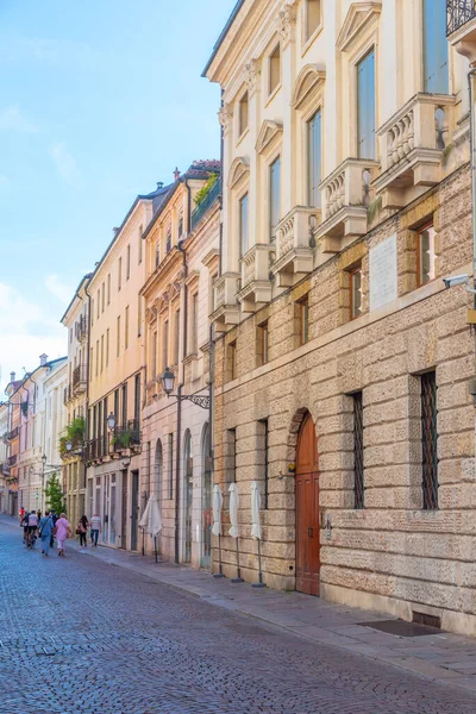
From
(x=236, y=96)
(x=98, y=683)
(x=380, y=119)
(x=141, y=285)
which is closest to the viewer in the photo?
(x=98, y=683)

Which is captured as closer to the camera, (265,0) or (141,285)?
(265,0)

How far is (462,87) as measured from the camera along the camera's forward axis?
1407cm

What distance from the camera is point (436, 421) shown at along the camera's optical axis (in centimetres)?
1487

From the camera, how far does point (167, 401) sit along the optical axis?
35281 millimetres

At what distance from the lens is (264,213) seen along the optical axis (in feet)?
78.3

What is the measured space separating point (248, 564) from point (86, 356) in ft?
125

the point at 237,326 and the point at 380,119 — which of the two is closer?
the point at 380,119

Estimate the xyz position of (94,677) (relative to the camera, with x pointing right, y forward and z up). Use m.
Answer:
(-1.42, 10.26, -3.17)

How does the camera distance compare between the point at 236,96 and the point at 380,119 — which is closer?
the point at 380,119

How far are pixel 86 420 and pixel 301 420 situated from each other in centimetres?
3846

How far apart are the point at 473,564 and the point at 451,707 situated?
4.48 meters

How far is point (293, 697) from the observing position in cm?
919

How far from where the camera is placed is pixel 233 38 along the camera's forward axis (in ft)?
85.6

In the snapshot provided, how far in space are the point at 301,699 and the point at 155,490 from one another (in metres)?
28.4

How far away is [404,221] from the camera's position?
51.8 ft

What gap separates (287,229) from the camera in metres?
20.9

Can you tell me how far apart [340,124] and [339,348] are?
4060mm

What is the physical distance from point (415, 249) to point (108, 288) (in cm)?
3887

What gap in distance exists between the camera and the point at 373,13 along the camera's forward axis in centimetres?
1712

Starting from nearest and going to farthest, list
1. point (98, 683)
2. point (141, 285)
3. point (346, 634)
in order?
1. point (98, 683)
2. point (346, 634)
3. point (141, 285)

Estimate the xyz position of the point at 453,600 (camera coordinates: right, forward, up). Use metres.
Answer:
(2.85, 13.69, -3.21)

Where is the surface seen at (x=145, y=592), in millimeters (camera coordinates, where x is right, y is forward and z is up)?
(-1939, 21812, -4943)
